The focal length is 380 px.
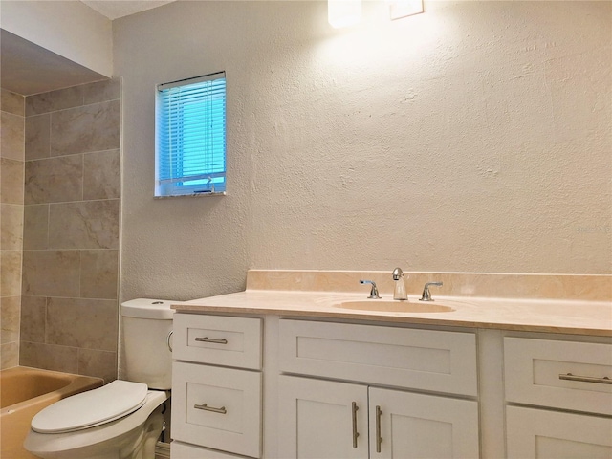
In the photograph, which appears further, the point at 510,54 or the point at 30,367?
the point at 30,367

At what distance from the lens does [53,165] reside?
2.15m

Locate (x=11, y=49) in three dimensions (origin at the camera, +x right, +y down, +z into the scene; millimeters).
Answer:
(-1346, -825, 1730)

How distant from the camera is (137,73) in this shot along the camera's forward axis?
201 centimetres

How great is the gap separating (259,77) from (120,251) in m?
1.13

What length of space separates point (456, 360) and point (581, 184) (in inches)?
31.9

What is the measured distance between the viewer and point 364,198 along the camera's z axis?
1.55 m

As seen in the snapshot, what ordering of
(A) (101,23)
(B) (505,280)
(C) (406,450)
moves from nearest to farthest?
(C) (406,450)
(B) (505,280)
(A) (101,23)

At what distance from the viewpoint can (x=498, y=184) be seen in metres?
1.37

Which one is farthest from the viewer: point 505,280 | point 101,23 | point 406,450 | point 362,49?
point 101,23

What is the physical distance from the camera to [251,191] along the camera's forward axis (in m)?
1.73

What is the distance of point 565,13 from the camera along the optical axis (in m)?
1.32

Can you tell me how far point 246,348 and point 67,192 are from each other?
158 cm

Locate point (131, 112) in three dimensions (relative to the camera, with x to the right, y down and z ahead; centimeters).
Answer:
(-93, -62, 201)

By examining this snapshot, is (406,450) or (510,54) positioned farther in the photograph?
(510,54)

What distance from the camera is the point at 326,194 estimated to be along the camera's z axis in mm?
1609

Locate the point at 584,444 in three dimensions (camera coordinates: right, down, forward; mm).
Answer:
(617, 475, 836)

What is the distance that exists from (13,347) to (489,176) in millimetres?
2602

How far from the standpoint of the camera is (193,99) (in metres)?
1.91

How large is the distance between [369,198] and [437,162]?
0.29m

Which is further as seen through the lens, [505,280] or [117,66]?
[117,66]

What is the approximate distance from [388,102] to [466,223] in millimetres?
569

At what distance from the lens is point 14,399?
1.98 m
